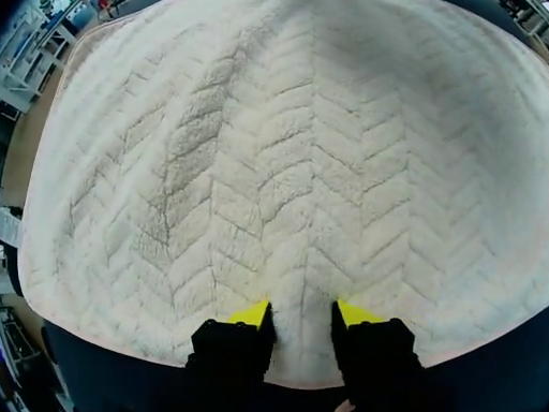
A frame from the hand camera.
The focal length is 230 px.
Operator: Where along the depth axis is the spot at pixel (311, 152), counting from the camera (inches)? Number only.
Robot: 4.3
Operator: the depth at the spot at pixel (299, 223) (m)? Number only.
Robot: 0.107
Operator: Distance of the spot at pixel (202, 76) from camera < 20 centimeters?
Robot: yes
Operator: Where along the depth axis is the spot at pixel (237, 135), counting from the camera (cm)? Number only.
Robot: 11.4
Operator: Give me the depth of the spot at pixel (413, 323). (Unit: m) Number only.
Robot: 0.094
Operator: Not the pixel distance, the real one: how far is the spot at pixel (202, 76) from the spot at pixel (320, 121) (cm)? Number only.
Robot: 7.6
